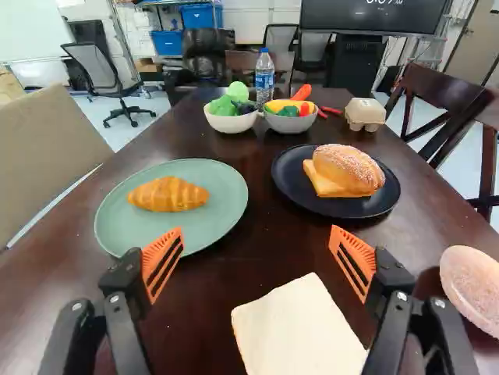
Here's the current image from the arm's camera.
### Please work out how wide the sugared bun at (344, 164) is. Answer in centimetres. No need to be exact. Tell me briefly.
Close to 7 cm.

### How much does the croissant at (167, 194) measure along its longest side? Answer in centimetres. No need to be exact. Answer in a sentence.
It comes to about 14 cm.

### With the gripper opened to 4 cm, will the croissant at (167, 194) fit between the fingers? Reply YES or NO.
NO

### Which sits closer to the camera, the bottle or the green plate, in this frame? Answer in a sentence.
The green plate is nearer the lens.

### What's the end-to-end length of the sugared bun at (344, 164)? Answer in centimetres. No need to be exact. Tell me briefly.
13 cm.

